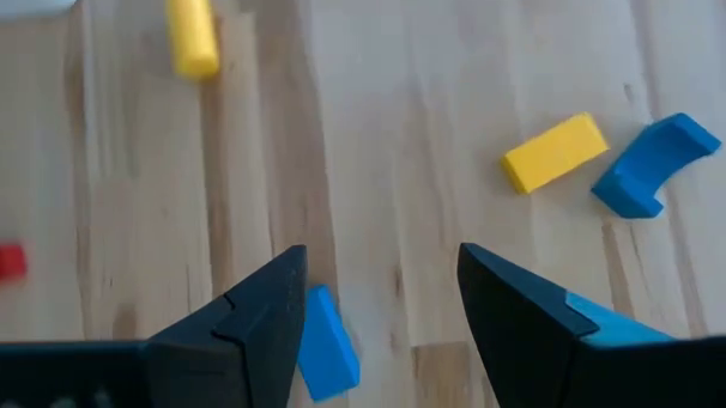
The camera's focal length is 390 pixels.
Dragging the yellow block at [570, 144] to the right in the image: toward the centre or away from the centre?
away from the centre
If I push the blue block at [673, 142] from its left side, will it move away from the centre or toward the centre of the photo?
away from the centre
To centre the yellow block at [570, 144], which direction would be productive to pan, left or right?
right
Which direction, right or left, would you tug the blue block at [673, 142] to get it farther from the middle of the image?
right
